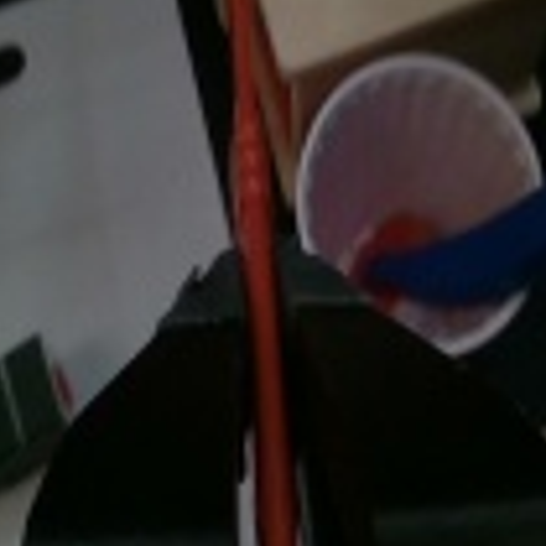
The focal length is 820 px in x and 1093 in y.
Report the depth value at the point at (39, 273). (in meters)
It's 0.436 m away.

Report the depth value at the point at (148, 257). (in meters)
It's 0.438 m away.

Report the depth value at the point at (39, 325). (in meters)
It's 0.426 m away.

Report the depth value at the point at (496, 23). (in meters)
It's 0.379 m away.

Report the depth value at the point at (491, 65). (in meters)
It's 0.411 m away.

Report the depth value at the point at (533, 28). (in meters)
It's 0.399 m away.

